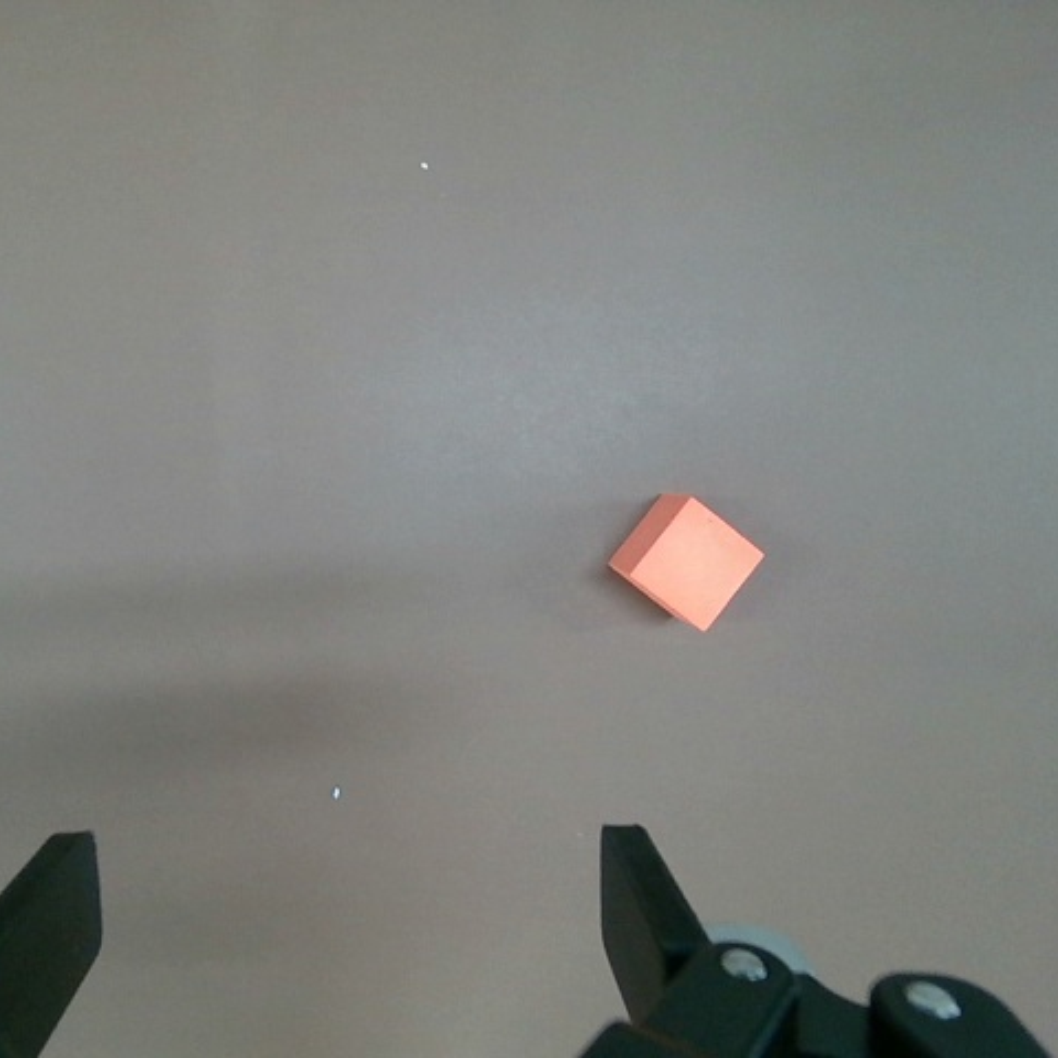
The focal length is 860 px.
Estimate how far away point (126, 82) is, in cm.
55.8
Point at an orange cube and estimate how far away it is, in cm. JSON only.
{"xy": [682, 556], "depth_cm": 52.0}
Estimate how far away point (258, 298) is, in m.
0.568
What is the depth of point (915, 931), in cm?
59.7
